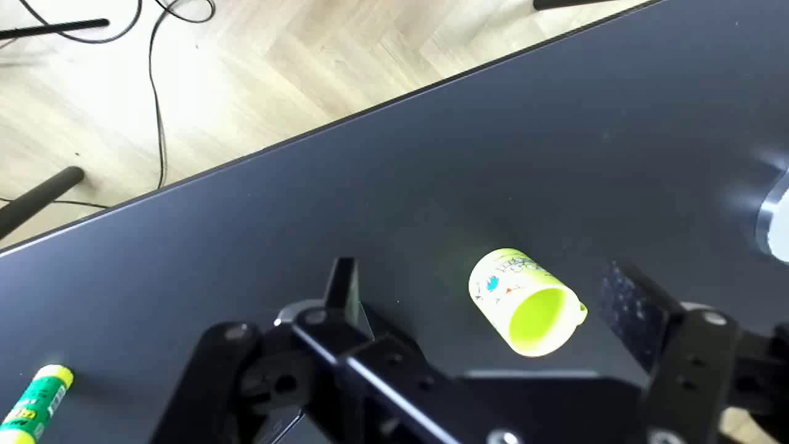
The mug at 503,287 width?
Answer: Roughly 83 millimetres.
Actual length of the mug at 503,287, please.
Answer: About 127 millimetres, I think.
